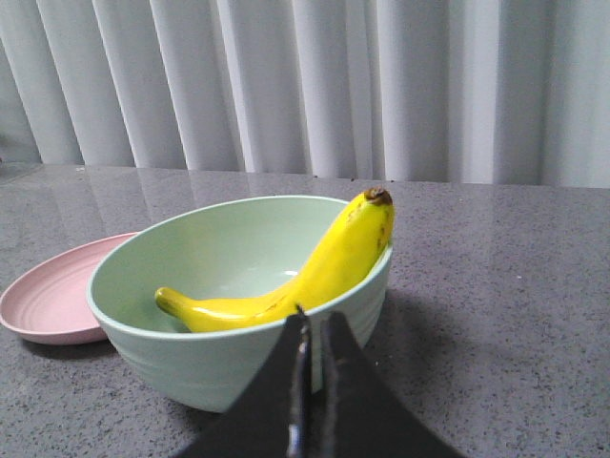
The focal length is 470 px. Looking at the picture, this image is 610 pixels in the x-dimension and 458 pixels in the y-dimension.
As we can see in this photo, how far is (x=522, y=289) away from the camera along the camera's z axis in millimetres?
402

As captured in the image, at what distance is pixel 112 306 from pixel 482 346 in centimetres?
25.8

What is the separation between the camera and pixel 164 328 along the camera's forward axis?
0.343 metres

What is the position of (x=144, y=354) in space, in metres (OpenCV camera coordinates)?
(-0.084, 0.069, 0.239)

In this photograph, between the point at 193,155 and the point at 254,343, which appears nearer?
the point at 254,343

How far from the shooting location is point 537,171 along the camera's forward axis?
0.641m

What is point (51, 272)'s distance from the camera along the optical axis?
0.505 meters

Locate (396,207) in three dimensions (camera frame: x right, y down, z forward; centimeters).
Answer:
(11.3, -1.5, 60.5)

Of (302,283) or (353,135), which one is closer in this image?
(302,283)

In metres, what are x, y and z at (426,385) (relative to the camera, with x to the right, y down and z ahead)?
(0.078, 0.110, 0.310)

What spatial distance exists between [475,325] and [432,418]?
4.01 inches

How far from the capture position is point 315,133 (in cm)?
74.8

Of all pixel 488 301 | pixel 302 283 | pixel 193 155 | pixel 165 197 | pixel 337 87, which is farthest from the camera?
pixel 193 155

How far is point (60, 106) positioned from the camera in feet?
3.145

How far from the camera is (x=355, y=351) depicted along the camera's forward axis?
3.60 inches

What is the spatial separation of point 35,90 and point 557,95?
3.077 ft

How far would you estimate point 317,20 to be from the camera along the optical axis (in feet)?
2.196

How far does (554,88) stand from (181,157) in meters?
0.641

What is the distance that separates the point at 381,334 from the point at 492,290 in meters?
0.113

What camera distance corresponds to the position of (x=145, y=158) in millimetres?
933

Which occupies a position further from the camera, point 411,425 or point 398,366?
point 398,366

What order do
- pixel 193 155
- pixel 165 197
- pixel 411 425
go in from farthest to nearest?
pixel 193 155
pixel 165 197
pixel 411 425

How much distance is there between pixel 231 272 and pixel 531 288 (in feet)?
0.841
